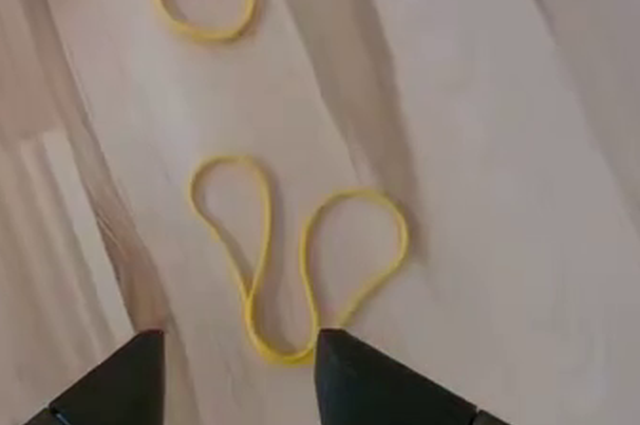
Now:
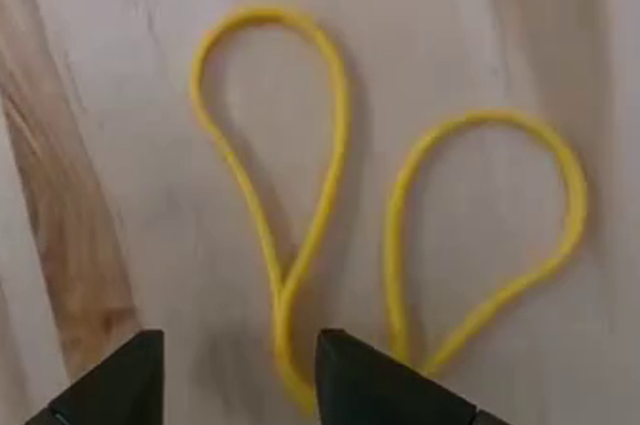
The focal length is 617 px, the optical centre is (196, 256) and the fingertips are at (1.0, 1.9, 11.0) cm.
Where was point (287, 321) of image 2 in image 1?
[252, 313]
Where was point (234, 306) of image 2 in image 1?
[223, 309]
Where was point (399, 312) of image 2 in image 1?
[311, 301]
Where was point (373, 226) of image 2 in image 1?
[293, 258]
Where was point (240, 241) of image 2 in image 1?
[223, 275]
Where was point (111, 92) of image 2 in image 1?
[147, 206]
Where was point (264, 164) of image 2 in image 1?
[231, 233]
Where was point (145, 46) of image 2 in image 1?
[163, 182]
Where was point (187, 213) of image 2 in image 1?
[195, 264]
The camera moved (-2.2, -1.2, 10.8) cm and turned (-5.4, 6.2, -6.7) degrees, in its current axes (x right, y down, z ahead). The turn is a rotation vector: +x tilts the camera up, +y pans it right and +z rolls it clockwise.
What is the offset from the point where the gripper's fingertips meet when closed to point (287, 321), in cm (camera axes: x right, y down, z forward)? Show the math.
Match in image 1: (252, 313)
Lens distortion: small
Corrected for the turn = (252, 313) rotated by (5.4, -6.2, 6.7) degrees = (181, 257)
Parallax in x = 181 - 287 = -106 px
Pixels from centre = 181 - 196 = -15 px
Depth = (focal length × move right - pixels from centre × move ahead) / parallax = (617 × (-2.2) - (-15) × 10.8) / (-106) = (-1357.4 - (-162)) / (-106) = -1195.4 / (-106) = 11.3 cm
Right of the camera = (x - centre x) × depth / focal length = (287 - 196) × 11.3 / 617 = 1.7 cm
Down from the camera = (y - centre y) × depth / focal length = (321 - 256) × 11.3 / 617 = 1.2 cm
Offset = (right, down, depth) - fingertips = (1.7, 1.2, 11.3) - (1.0, 1.9, 11.0) = (0.7, -0.7, 0.3) cm
Between the fingers? maybe
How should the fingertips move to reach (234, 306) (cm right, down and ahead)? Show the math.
Match in image 1: (223, 309)
Lens distortion: small
Corrected for the turn = (223, 309) rotated by (5.4, -6.2, 6.7) degrees = (153, 250)
Parallax in x = 153 - 234 = -81 px
Pixels from centre = 153 - 196 = -43 px
Depth = (focal length × move right - pixels from centre × move ahead) / parallax = (617 × (-2.2) - (-43) × 10.8) / (-81) = (-1357.4 - (-464.4)) / (-81) = -893 / (-81) = 11.0 cm
Right of the camera = (x - centre x) × depth / focal length = (234 - 196) × 11.0 / 617 = 0.7 cm
Down from the camera = (y - centre y) × depth / focal length = (306 - 256) × 11.0 / 617 = 0.9 cm
Offset = (right, down, depth) - fingertips = (0.7, 0.9, 11.0) - (1.0, 1.9, 11.0) = (-0.3, -1.0, 0.0) cm
Between the fingers? yes
